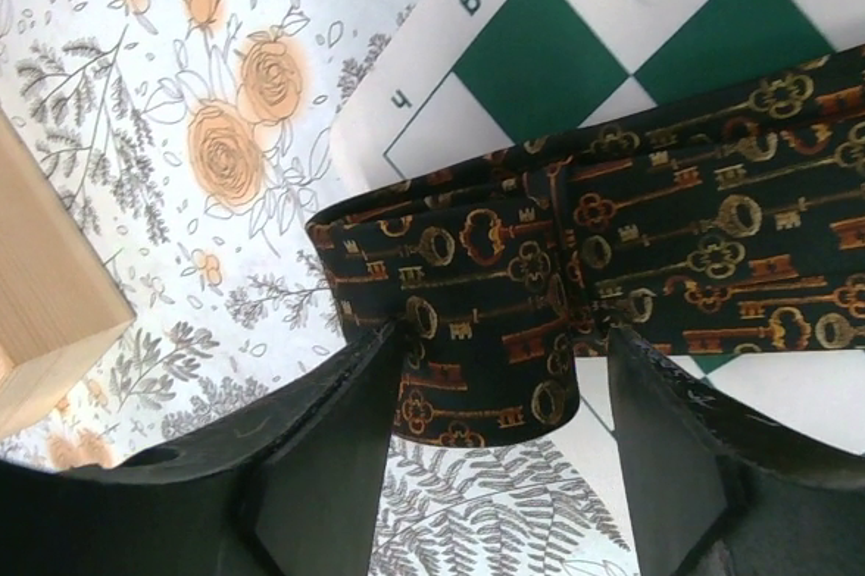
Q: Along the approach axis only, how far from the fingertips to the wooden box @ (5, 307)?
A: 2.8 inches.
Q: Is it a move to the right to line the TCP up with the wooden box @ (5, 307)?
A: No.
